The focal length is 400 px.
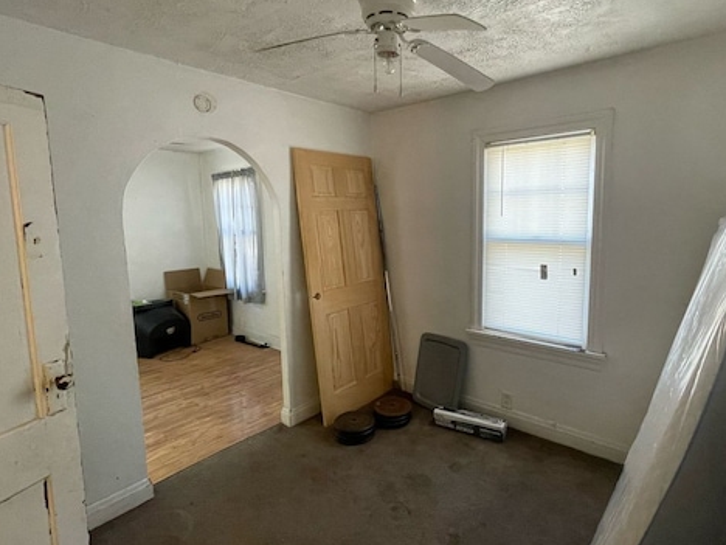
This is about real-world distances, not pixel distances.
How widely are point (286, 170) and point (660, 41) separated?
7.80 ft

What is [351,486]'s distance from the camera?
2.38m

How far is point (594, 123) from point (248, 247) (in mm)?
4028

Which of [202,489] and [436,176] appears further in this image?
[436,176]

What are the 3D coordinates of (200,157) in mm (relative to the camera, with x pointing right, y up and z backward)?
(-2203, 1600, -5692)

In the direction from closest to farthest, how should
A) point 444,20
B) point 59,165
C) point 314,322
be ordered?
point 444,20 → point 59,165 → point 314,322

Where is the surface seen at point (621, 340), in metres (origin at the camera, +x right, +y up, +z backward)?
(1.58, -0.41, -2.31)

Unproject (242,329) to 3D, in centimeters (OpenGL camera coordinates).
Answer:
(-155, -75, -545)

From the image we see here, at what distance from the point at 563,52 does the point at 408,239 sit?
171 centimetres

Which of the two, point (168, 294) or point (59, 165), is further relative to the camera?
point (168, 294)

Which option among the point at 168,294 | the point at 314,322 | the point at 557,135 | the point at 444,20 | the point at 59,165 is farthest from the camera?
the point at 168,294

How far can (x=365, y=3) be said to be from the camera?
1.53 metres

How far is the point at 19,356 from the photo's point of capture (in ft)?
4.80

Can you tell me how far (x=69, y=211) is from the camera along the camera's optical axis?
2063 millimetres

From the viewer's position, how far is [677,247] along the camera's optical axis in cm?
206

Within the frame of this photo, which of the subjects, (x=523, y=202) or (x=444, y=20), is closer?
(x=444, y=20)

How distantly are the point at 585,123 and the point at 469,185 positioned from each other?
0.86 meters

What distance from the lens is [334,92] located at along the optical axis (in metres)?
2.87

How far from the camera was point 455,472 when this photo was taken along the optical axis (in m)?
2.44

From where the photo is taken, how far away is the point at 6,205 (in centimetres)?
142

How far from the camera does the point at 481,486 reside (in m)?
2.30

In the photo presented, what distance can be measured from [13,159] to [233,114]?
4.59 ft

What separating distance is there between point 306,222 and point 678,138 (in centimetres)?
236
